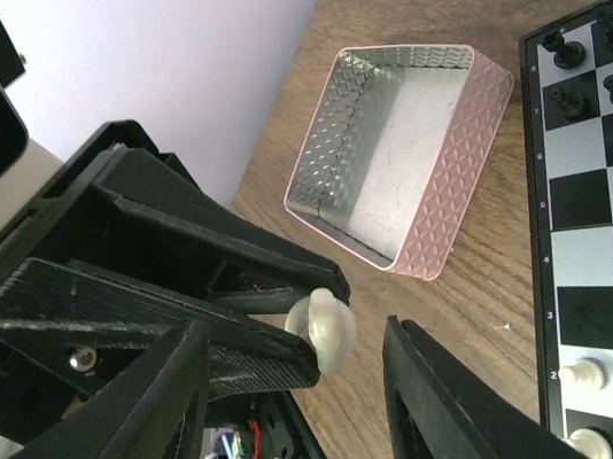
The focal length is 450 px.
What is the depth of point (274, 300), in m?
0.139
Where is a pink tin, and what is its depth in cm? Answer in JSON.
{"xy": [409, 115], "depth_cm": 40.9}
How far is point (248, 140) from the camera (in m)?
0.721
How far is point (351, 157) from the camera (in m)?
0.464
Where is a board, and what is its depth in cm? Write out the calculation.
Pixel: (592, 163)
Edges: (588, 7), (588, 427)
Size in the image = 427 - 7 = 420 px
Physical size ~ 24.3 cm
Depth = focal length * physical size / size in the image = 450 * 24.3 / 420 = 26.0 cm
